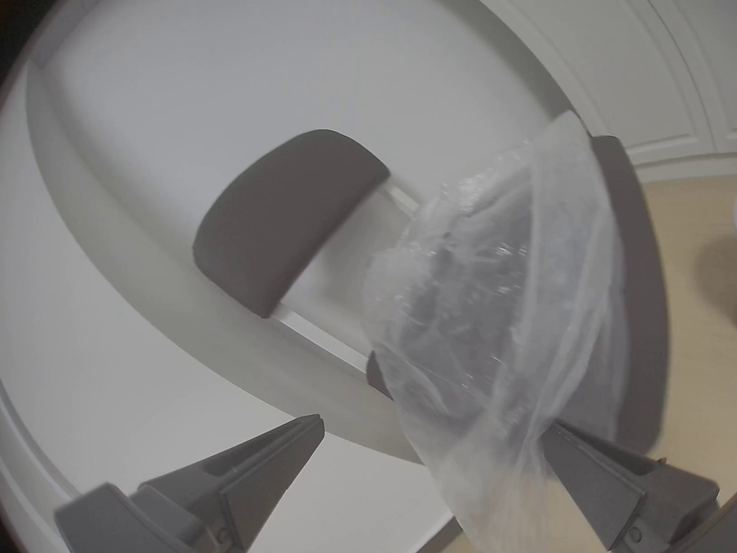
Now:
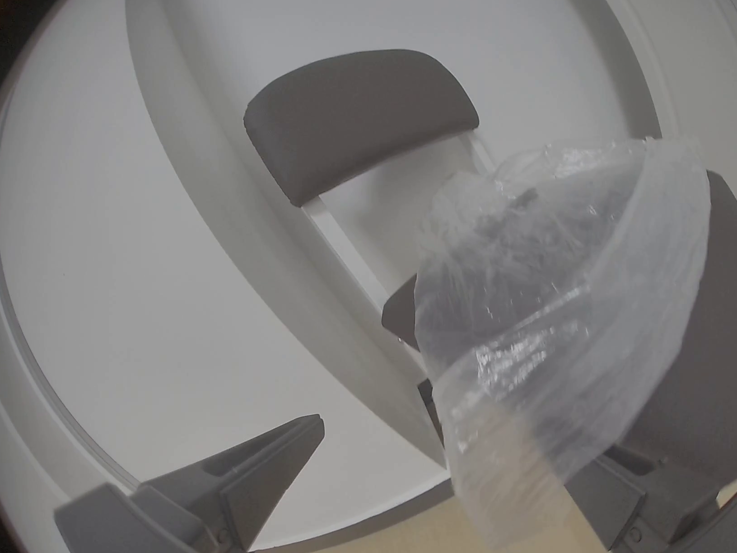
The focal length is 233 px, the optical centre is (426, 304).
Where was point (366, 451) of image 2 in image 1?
[397, 487]
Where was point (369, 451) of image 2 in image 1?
[399, 486]
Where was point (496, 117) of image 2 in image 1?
[409, 152]
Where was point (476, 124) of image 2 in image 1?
[387, 175]
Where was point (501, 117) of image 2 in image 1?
[413, 150]
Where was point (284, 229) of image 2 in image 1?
[265, 326]
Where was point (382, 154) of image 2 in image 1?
[316, 246]
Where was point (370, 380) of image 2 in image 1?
[380, 428]
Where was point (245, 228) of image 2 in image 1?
[234, 347]
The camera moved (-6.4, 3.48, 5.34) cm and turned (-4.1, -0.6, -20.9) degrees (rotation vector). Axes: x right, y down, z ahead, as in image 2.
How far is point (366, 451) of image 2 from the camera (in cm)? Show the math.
Match in image 1: (397, 487)
Lens distortion: too large to triangulate
Depth ≈ 32.0 cm
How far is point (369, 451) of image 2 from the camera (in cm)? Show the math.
Match in image 1: (399, 486)
Lens distortion: too large to triangulate
Depth ≈ 32.2 cm
